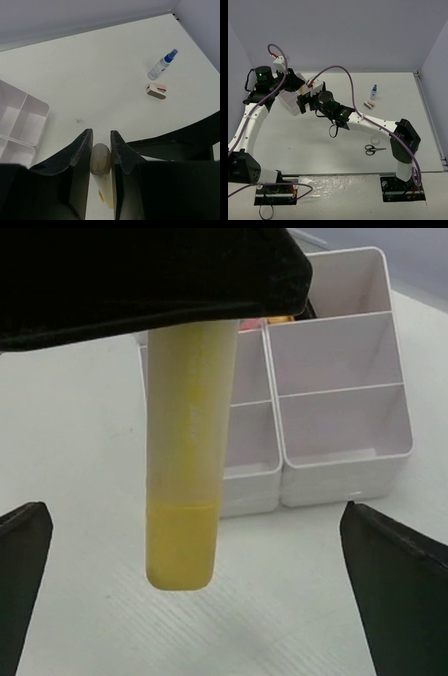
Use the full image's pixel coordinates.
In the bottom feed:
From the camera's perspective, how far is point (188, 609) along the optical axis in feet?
1.23

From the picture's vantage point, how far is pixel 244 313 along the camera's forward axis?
114mm

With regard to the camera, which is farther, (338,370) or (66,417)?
(66,417)

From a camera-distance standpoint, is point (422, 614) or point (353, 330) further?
point (353, 330)

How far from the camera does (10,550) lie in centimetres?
11.7

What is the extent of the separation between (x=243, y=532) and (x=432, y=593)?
31.5 cm

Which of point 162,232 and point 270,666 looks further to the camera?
point 270,666

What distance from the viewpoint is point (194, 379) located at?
13.1 cm

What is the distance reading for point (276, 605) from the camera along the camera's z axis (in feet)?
1.23

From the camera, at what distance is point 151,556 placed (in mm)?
163

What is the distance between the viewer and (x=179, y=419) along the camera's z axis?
0.14 m

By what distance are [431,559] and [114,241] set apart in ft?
0.28

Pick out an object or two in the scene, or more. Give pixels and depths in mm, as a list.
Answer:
- white tray (345,475): 369 mm
- yellow highlighter (186,461): 145 mm

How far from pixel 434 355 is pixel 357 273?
5.77 inches

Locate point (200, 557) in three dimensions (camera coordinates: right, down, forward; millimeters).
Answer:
(-8, 35, 162)

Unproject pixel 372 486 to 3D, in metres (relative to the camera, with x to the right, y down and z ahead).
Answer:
(0.116, 0.027, 0.392)

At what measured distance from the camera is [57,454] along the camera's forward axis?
1.499ft

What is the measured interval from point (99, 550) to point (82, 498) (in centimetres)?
5.5
